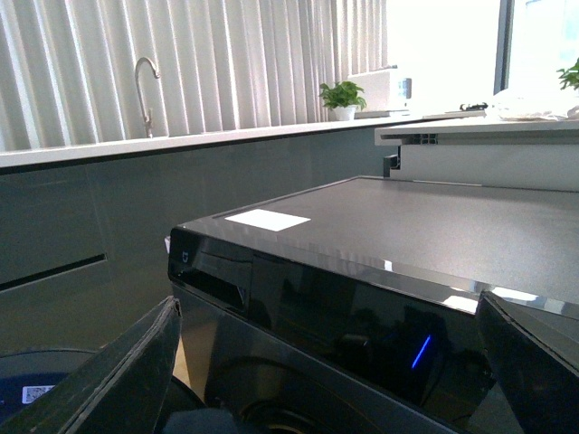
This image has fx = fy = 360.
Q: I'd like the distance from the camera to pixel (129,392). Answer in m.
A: ~0.073m
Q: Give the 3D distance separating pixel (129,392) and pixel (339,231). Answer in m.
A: ~0.415m
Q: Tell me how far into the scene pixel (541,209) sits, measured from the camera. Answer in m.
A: ~0.520m
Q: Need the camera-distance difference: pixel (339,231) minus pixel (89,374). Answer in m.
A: ~0.406m
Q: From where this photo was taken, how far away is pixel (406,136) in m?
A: ~0.817m
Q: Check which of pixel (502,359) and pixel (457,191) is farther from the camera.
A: pixel (457,191)
